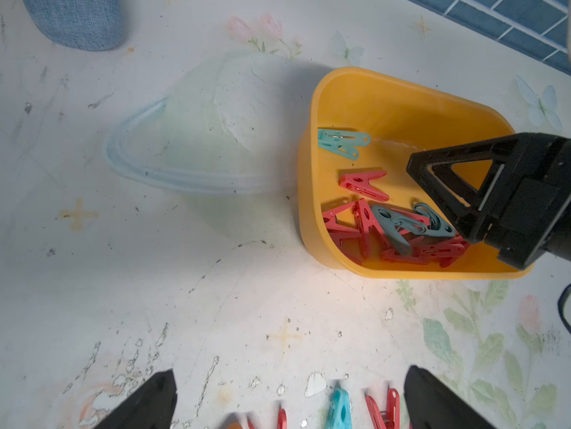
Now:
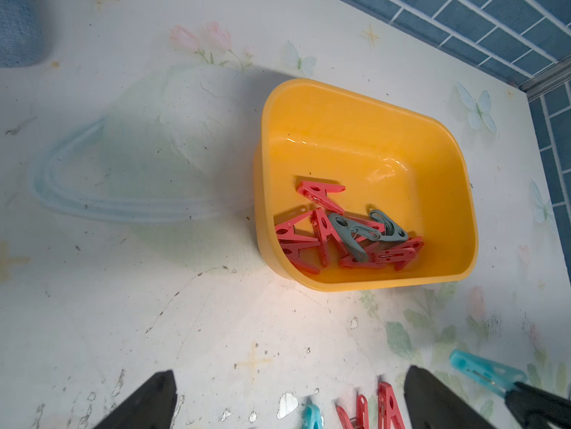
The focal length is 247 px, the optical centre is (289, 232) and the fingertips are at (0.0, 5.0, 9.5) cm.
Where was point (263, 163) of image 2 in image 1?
[311, 149]
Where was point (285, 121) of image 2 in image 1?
[333, 108]
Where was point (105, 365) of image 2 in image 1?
[152, 316]
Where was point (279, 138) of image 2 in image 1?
[326, 124]
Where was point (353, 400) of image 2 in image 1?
[383, 392]
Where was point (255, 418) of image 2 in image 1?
[283, 392]
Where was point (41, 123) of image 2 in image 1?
[116, 99]
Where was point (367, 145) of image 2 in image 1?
[413, 136]
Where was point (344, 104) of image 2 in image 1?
[393, 89]
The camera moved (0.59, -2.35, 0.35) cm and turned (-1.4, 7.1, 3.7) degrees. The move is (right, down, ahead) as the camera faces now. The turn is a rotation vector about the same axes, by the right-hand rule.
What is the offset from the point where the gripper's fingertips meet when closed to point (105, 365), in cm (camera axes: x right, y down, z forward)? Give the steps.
Match in image 1: (152, 316)
Lens distortion: small, but non-square pixels can throw off triangulation
Depth ~ 17.2 cm
Right of the camera ~ -12.8 cm
Down from the camera ~ 8.6 cm
Offset = (right, down, depth) - fingertips = (-12.8, 8.6, 17.2) - (0.0, 5.0, 9.5) = (-12.8, 3.6, 7.7) cm
Is that point where the fingertips would close? no
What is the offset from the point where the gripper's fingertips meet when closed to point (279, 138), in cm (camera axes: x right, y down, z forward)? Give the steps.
Match in image 1: (326, 124)
Lens distortion: small
Corrected for the turn = (326, 124) rotated by (1.4, -7.1, -3.7) degrees = (288, 117)
Shift in y = 117 - 138 = -21 px
Pixels from centre = 117 - 232 = -115 px
Depth = (focal length * move down - pixels from centre * move ahead) / shift = (247 * (-2.35) - (-115) * 0.35) / (-21) = (-580.45 - (-40.25)) / (-21) = -540.2 / (-21) = 25.7 cm
Right of the camera ~ -1.0 cm
Down from the camera ~ -9.2 cm
Offset = (right, down, depth) - fingertips = (-1.0, -9.2, 25.7) - (0.0, 5.0, 9.5) = (-1.0, -14.2, 16.2) cm
Is that point where the fingertips would close? no
